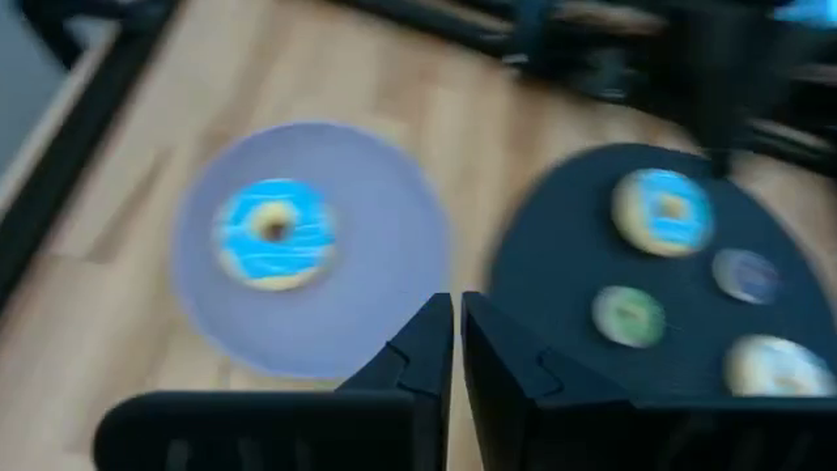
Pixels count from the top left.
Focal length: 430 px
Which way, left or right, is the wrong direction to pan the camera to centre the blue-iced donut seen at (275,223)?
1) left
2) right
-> 2) right
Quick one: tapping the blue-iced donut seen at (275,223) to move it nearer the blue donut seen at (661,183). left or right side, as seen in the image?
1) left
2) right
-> 1) left
